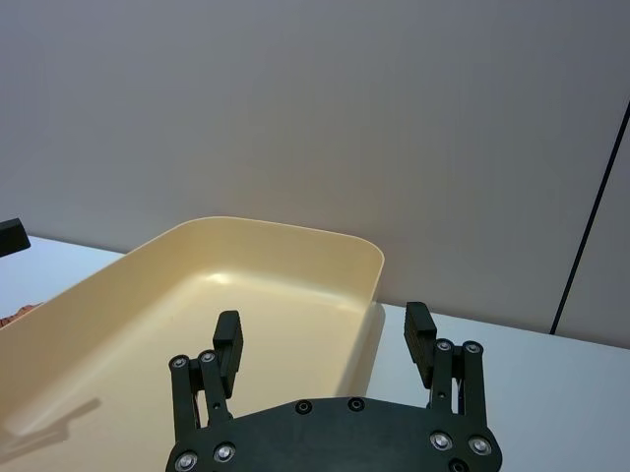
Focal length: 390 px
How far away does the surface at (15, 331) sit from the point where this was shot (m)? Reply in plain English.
The scene depth at the surface at (15, 331) is 0.292 meters.
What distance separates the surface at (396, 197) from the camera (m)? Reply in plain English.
The surface at (396, 197) sits 0.414 meters from the camera.
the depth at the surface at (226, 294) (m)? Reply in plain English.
The surface at (226, 294) sits 0.465 meters from the camera.
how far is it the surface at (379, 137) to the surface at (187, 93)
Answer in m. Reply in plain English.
Going straight from the surface at (379, 137) to the surface at (187, 93) covers 0.219 meters.
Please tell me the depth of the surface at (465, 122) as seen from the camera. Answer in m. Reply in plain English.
Relative to the camera, the surface at (465, 122) sits at a depth of 0.365 meters.
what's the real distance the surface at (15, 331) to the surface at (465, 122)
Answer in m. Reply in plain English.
The surface at (15, 331) and the surface at (465, 122) are 0.419 meters apart.
